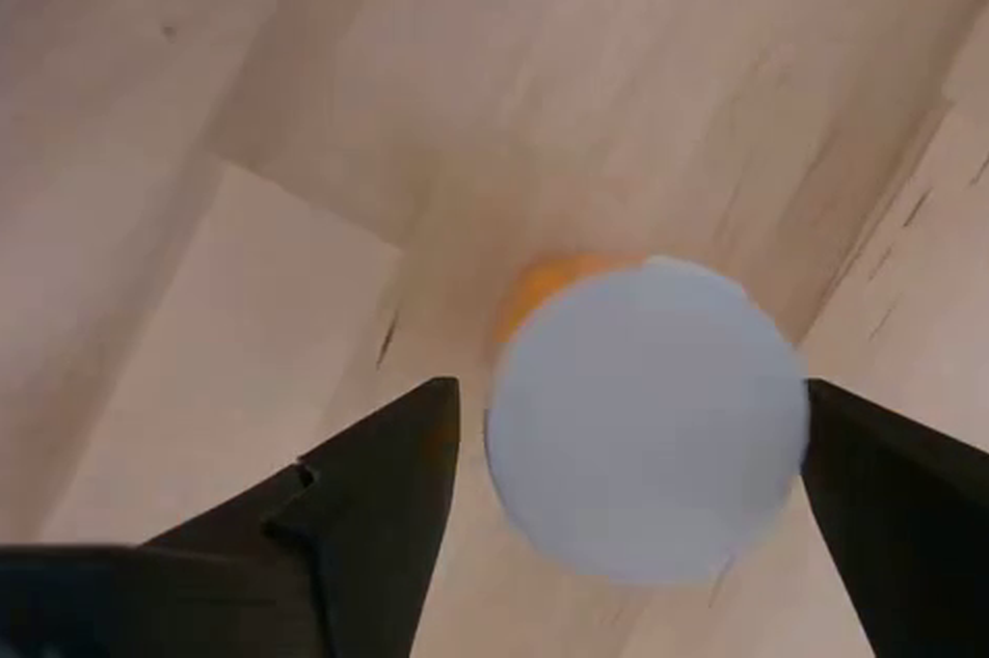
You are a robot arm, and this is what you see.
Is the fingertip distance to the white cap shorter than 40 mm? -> Yes.
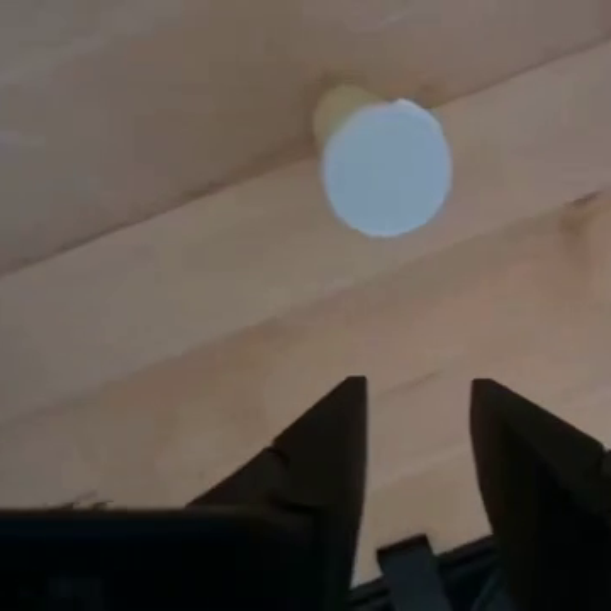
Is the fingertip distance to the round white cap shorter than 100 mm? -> Yes.
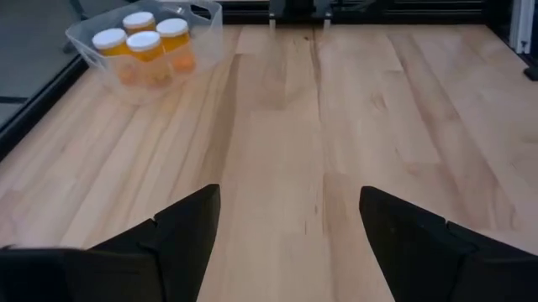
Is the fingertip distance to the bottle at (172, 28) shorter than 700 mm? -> Yes.
